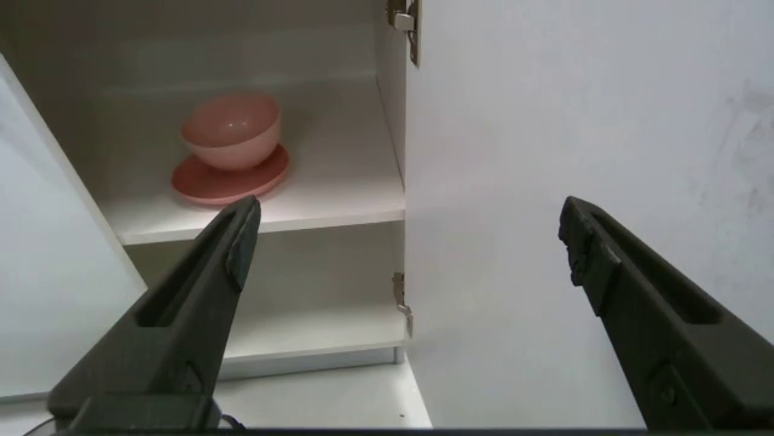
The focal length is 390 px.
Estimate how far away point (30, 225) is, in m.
0.452
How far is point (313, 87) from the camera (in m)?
0.770
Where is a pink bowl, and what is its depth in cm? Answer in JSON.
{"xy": [232, 127], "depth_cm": 61.1}
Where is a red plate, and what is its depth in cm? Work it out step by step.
Pixel: (230, 182)
Edges: (172, 185), (287, 171)
Span in pixels = sqrt((287 - 172)^2 + (185 - 171)^2) = 116 px
Physical span: about 16.2 cm
Depth = focal length * physical span / span in pixels = 390 * 16.2 / 116 = 54.5 cm
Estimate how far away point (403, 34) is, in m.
0.374
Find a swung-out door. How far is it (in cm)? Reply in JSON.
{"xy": [581, 144], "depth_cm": 18.6}
